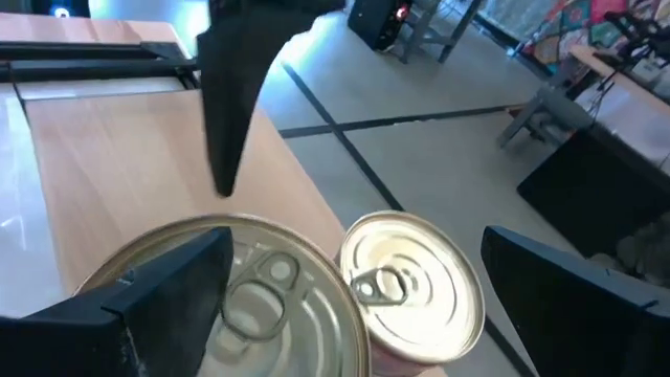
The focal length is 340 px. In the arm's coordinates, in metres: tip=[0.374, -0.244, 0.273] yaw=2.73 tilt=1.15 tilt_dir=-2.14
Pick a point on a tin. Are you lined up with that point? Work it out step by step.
Tin: pixel (408, 271)
Going straight down, the gripper lands at: (271, 370)
Gap right in the picture ≈ 0.055 m
Gap up in the picture ≈ 0.033 m
Picture right, in the arm's axes = (cos(yaw), sin(yaw)) = (cos(2.73), sin(2.73)) = (-0.916, 0.400)
Picture up, in the arm's axes = (-sin(yaw), cos(yaw)) = (-0.400, -0.916)
Move = gap right · picture right + gap up · picture up = 0.055 · (-0.916, 0.400) + 0.033 · (-0.400, -0.916) = (-0.064, -0.008) m
Goal = tip + move = (0.374, -0.244) + (-0.064, -0.008) = (0.310, -0.252) m
Distance to move = √((-0.064)² + (-0.008)²) = 0.064 m
Lined up (within 0.02 m)? 0.064 ≥ 0.02, so no
